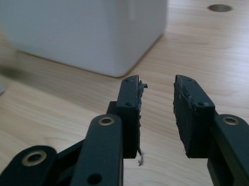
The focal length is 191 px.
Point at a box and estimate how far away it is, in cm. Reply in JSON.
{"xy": [75, 21], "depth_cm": 20.1}
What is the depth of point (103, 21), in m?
0.186
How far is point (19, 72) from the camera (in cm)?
26.3
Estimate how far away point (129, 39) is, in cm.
21.5
